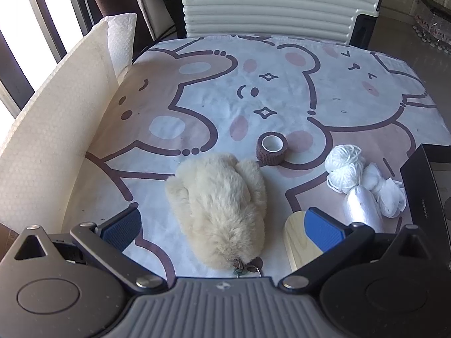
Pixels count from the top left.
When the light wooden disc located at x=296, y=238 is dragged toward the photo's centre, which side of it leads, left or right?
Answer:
left
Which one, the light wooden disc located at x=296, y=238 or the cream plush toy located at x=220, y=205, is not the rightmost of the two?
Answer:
the cream plush toy
